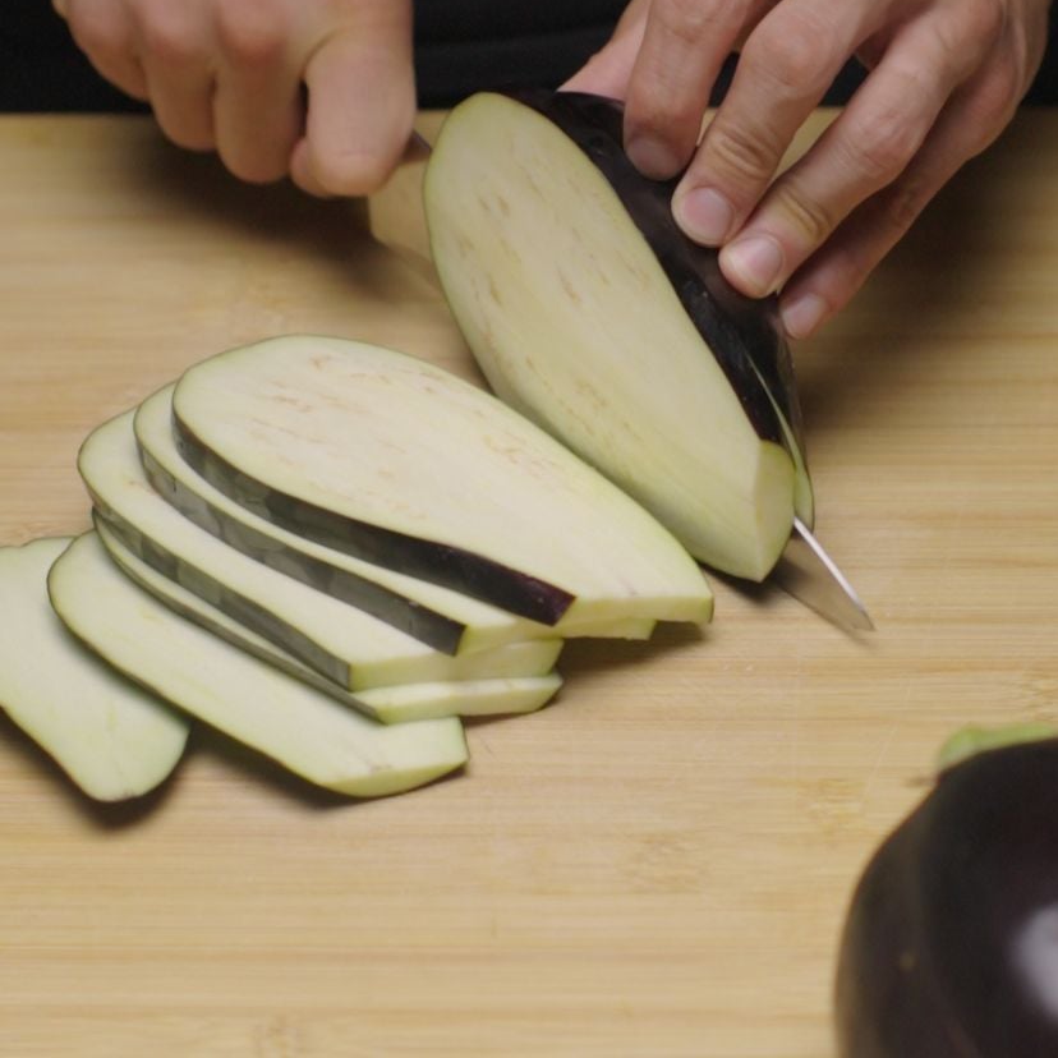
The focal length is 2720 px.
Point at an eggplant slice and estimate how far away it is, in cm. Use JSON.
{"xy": [426, 481], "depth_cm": 72.7}
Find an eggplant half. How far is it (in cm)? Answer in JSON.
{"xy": [616, 321], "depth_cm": 75.6}
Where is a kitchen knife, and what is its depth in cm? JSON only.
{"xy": [800, 548], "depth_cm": 74.1}
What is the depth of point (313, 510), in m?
0.712
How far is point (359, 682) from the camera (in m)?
0.690
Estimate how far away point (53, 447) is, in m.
0.794
